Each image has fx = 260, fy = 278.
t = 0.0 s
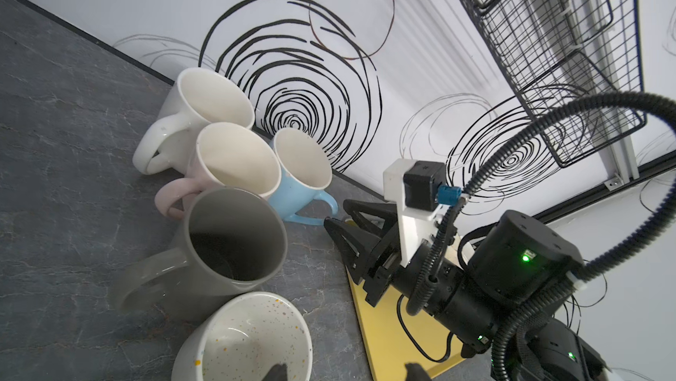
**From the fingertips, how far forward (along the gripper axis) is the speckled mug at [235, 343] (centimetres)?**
About 13 cm.

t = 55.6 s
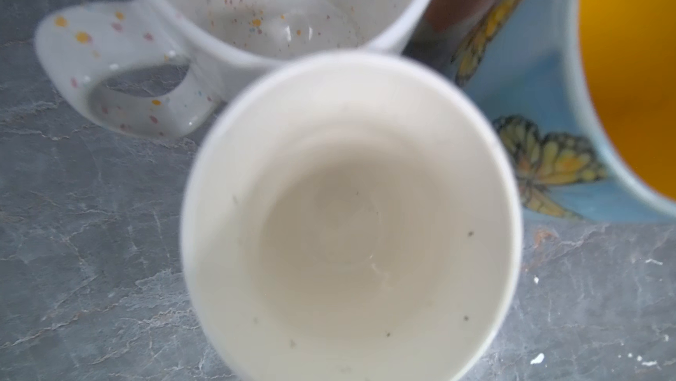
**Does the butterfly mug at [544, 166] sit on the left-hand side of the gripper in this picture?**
Nope.

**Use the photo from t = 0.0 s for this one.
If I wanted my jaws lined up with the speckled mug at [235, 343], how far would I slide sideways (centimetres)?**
Left by 11 cm.

